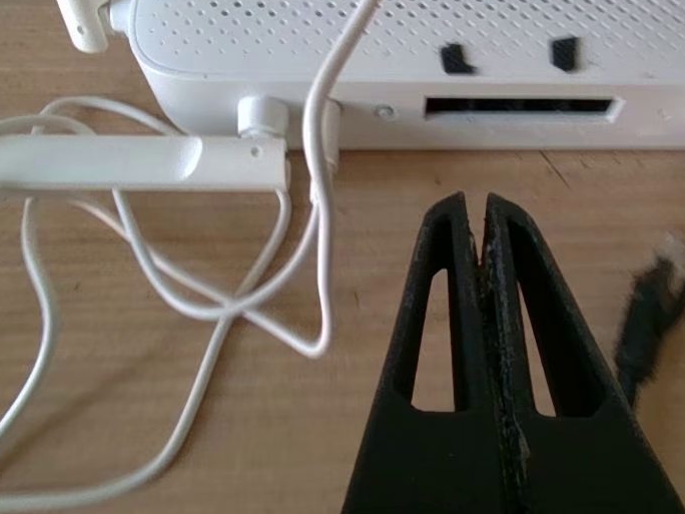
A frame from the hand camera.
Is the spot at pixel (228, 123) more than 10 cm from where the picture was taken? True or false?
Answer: True.
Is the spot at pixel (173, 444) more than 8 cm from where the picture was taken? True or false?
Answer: True.
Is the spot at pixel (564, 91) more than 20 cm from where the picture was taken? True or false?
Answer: False.
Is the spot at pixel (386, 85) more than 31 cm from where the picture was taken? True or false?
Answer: False.
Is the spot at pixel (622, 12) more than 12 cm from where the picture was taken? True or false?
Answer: True.
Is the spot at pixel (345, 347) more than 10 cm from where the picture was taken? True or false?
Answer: True.
